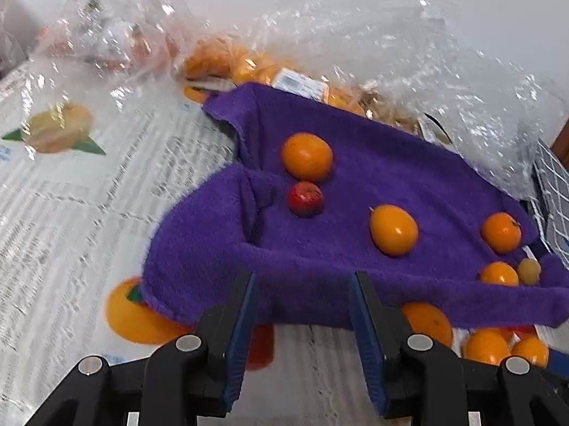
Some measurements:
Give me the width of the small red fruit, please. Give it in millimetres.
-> 24 mm
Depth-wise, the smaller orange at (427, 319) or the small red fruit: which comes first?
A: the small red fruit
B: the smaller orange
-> B
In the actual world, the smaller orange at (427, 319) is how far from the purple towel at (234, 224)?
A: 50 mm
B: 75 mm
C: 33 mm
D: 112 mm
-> D
